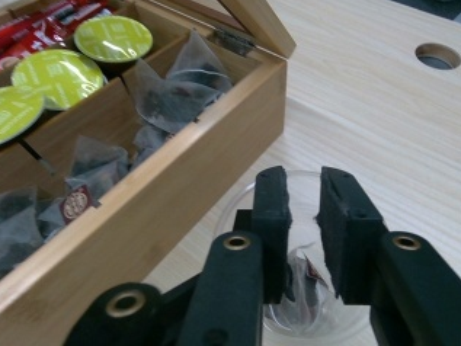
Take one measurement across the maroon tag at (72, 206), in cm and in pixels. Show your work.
Real span ≈ 1.8 cm
Opposite edges: (63, 215), (88, 193)
Apparent span = √((88 − 63)² + (215 − 193)²) = 33 px
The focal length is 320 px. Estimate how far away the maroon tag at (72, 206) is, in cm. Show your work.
Distance = focal length × real span / apparent span = 320 × 1.8 / 33 = 17.5 cm
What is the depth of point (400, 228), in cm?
23.0
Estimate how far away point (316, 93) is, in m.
0.314
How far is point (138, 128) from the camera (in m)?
0.243
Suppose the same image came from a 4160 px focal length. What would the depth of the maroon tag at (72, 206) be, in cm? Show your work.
Distance = focal length × real span / apparent span = 4160 × 1.8 / 33 = 226.9 cm
